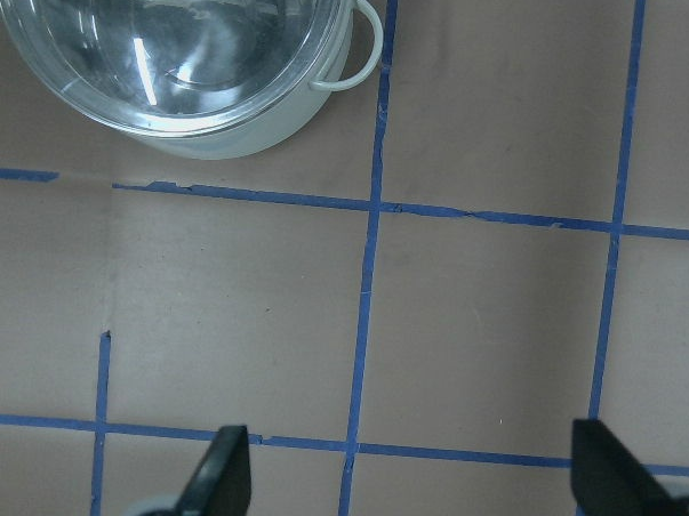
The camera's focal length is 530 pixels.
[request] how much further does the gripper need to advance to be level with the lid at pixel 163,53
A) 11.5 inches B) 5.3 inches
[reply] A
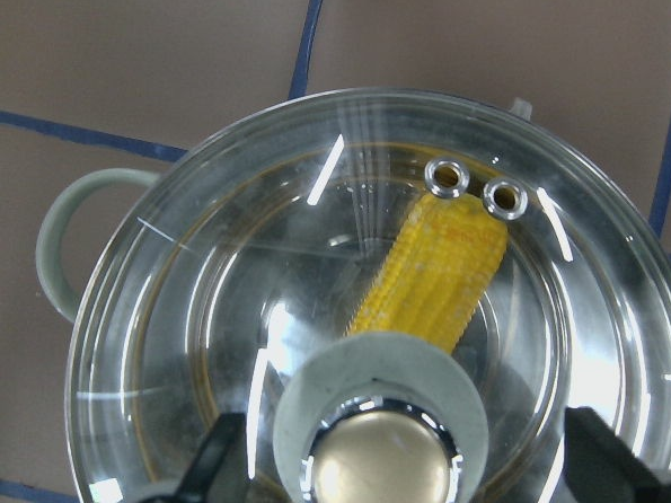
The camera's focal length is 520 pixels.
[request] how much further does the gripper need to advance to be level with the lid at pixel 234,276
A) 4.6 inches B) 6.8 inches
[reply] A
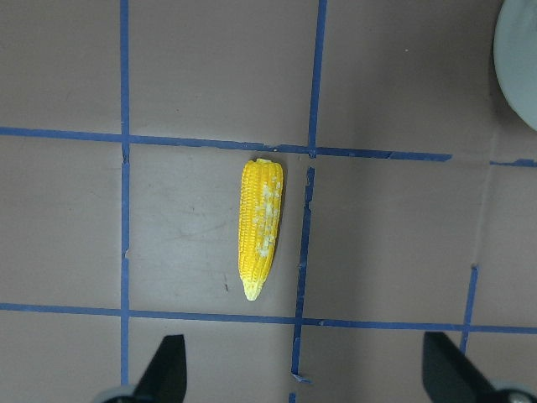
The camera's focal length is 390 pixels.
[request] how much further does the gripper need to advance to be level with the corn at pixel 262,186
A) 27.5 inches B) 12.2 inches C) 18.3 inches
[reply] B
